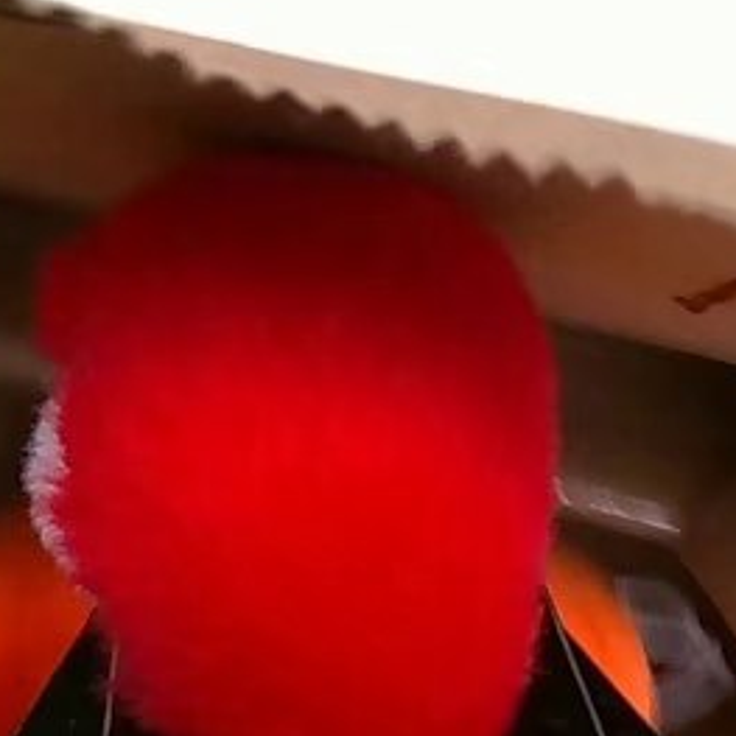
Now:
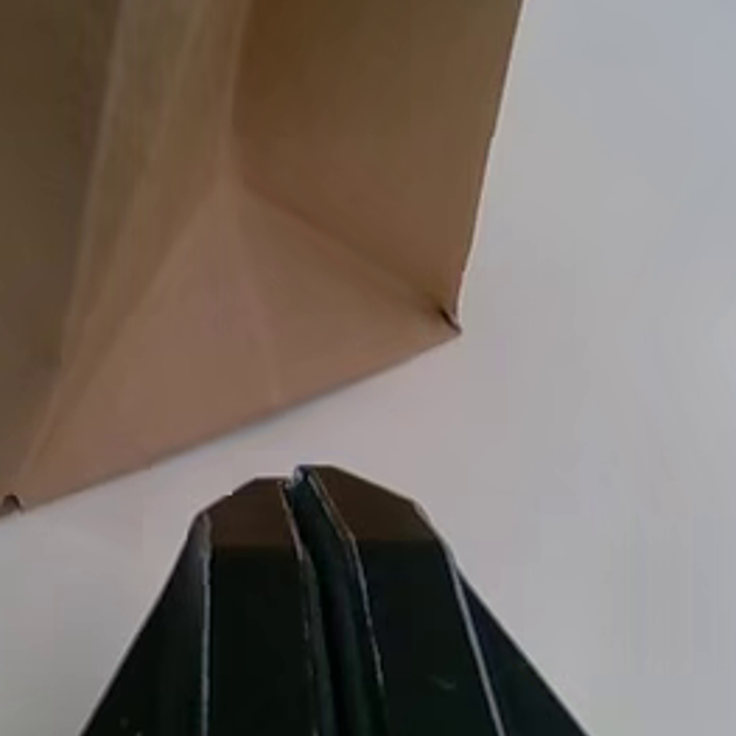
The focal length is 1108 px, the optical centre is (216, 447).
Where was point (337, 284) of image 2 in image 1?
out of view
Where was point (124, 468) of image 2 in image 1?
out of view
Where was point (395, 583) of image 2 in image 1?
on the gripper
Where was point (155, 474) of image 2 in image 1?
out of view
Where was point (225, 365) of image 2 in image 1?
out of view
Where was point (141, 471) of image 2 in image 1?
out of view
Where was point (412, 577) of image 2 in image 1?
on the gripper
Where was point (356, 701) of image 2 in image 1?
on the gripper
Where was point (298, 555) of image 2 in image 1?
on the gripper
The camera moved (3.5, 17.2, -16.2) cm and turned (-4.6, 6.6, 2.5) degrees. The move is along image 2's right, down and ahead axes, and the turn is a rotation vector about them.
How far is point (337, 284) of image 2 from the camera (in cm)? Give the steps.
In image 1: out of view, so can't triangulate
Estimated depth ≈ 21.5 cm
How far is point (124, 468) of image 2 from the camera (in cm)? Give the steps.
In image 1: out of view, so can't triangulate
Estimated depth ≈ 17.8 cm
